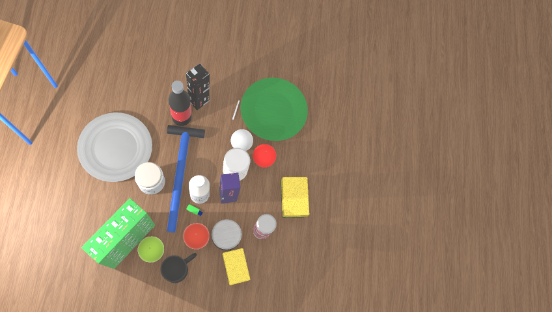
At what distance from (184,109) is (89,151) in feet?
1.03

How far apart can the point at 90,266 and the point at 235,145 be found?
0.52m

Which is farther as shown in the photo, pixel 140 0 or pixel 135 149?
pixel 140 0

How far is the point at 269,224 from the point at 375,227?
36.5cm

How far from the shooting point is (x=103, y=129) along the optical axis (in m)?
1.49

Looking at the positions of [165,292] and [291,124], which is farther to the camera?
[291,124]

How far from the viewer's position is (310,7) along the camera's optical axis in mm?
1706

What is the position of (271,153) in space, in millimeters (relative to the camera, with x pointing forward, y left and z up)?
(1482, 14, 9)

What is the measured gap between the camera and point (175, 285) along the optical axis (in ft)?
4.61

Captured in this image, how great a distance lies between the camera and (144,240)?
1.37 metres

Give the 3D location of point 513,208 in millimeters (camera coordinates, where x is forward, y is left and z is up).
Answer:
(1599, -750, -168)

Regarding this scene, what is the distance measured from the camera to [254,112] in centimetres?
157.1

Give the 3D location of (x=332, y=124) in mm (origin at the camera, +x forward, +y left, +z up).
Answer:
(1599, -178, 100)

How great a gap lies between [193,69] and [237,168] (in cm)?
29.5

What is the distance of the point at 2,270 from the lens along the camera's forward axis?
53.45 inches

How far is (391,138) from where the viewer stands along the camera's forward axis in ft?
5.29

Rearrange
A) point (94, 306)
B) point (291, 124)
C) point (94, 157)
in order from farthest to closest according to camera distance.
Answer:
point (291, 124)
point (94, 157)
point (94, 306)

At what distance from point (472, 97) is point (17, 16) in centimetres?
148.1

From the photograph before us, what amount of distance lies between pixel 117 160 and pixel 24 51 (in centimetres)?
45.1

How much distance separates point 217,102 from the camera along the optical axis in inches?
61.79

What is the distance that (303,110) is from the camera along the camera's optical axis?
158.3 cm

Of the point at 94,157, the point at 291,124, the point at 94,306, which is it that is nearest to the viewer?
the point at 94,306
